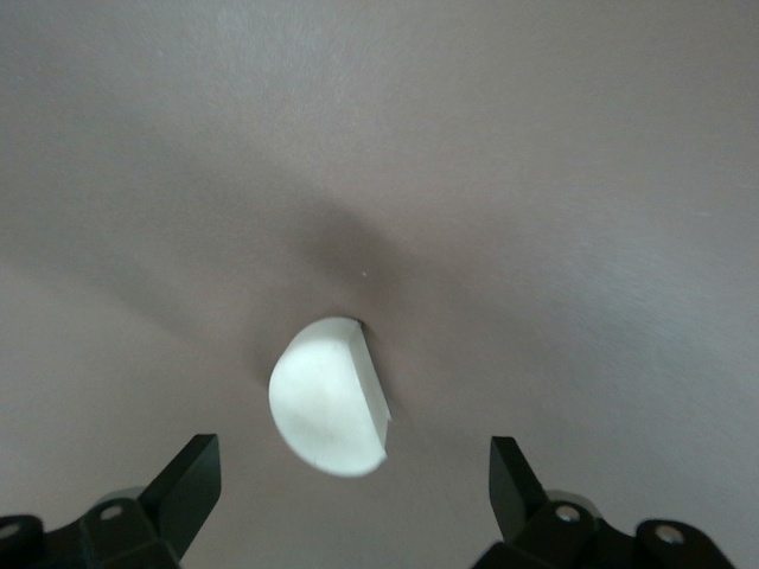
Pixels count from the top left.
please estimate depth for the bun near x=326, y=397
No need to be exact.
19 centimeters
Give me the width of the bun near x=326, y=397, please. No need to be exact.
5 centimeters
